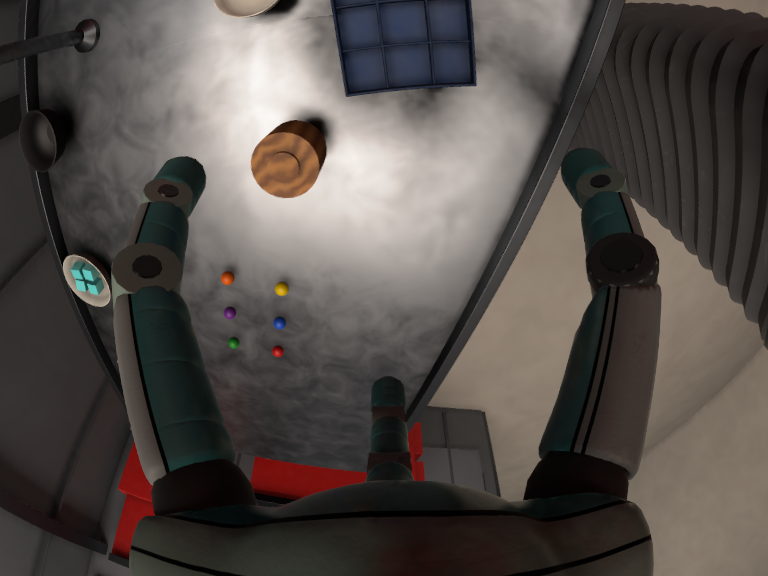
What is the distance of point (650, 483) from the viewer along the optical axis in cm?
324.2

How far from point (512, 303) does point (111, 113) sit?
1.698 m

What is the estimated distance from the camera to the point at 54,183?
34.9 centimetres

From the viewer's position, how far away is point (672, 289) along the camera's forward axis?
161.7 centimetres

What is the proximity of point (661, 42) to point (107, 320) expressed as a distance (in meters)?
1.026

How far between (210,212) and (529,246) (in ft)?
4.449

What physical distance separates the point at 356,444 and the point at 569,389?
0.842 m

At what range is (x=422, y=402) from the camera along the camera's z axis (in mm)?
634

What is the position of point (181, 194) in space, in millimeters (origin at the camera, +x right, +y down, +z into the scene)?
(-60, -28, 90)

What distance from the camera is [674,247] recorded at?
56.17 inches

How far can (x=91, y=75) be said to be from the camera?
26.6 cm

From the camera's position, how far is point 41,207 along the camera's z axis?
0.346 meters

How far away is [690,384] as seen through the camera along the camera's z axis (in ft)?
7.886

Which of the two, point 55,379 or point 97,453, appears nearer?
point 55,379

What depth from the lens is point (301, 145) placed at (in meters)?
0.305

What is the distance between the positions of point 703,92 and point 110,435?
226.5 centimetres

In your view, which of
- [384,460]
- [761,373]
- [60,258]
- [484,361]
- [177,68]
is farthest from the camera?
[761,373]

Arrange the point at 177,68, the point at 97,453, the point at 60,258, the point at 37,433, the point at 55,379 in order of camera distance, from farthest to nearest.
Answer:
the point at 97,453 → the point at 55,379 → the point at 37,433 → the point at 60,258 → the point at 177,68

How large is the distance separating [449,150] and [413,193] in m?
0.066

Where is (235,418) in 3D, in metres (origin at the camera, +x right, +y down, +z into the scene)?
(-0.352, 0.309, 0.737)

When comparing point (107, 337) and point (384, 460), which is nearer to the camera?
point (384, 460)

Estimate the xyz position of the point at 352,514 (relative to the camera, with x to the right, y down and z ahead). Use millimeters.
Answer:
(-3, 20, 26)

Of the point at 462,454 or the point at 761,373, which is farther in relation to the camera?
the point at 761,373
